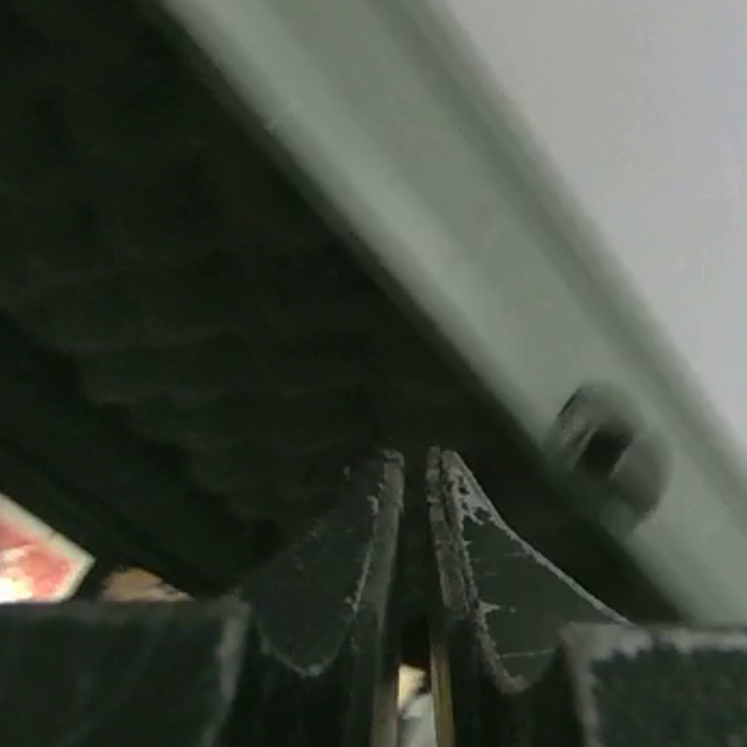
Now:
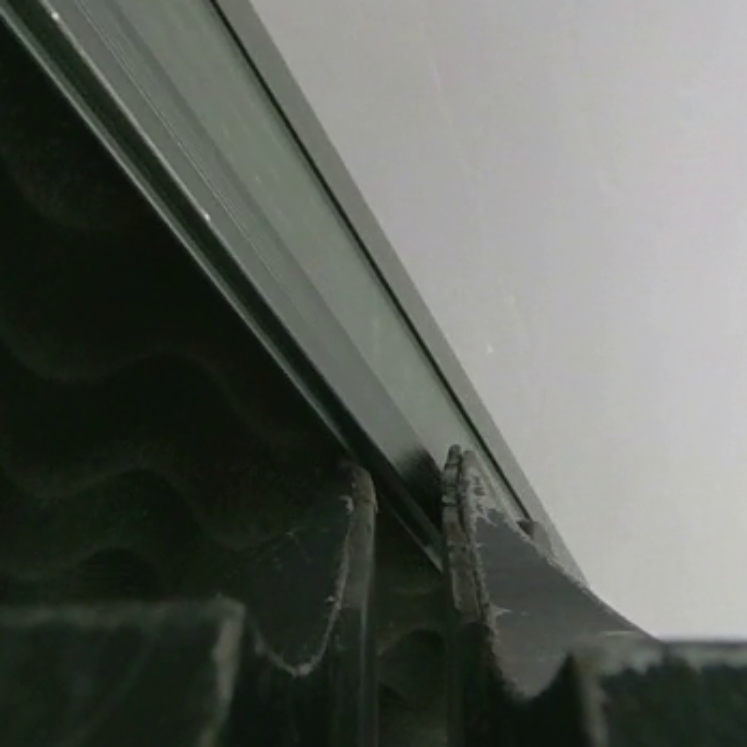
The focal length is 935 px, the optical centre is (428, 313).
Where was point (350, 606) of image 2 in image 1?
on the gripper
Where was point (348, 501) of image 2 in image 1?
on the gripper
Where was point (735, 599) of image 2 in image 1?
out of view
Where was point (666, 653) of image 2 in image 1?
on the gripper
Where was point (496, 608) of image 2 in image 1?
on the gripper
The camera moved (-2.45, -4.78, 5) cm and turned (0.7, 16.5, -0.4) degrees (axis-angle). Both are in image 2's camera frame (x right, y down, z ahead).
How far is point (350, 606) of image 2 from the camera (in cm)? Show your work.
Same point in image 1: it moves with the camera, so can't triangulate
Estimated depth ~ 8.5 cm
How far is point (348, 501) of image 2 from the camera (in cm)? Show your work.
Same point in image 1: it moves with the camera, so can't triangulate
Estimated depth ~ 11.5 cm
